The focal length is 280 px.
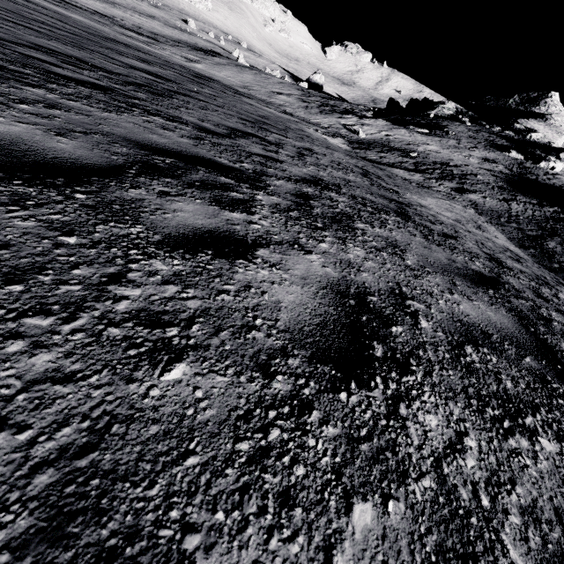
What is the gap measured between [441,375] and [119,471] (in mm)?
1589

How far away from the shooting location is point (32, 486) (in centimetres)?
63

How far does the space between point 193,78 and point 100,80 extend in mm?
10319

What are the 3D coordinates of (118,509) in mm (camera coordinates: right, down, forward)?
(-376, 524, 649)

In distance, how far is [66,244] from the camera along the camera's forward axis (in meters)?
1.31

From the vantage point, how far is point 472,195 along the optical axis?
687 inches

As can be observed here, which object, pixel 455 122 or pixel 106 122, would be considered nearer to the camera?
pixel 106 122

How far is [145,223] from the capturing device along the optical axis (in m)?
1.73

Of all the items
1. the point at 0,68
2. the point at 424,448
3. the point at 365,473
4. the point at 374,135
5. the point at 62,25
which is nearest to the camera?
the point at 365,473

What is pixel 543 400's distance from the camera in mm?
1805

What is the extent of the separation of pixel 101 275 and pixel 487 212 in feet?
62.3

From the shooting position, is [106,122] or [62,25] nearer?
[106,122]

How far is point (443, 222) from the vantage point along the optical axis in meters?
7.78

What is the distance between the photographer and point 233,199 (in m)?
2.68

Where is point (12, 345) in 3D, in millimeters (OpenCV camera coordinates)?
(-816, 194, 855)

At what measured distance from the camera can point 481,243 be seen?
25.0ft

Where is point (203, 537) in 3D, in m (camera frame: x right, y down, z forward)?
(-0.19, 0.60, 0.67)

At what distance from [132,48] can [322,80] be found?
67.8 metres

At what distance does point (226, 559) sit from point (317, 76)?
8527cm

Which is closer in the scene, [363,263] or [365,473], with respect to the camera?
[365,473]

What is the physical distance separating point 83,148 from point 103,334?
209cm

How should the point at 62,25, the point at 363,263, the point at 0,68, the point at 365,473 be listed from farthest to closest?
the point at 62,25 > the point at 0,68 > the point at 363,263 > the point at 365,473

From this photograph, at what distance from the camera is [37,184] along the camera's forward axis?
162 cm
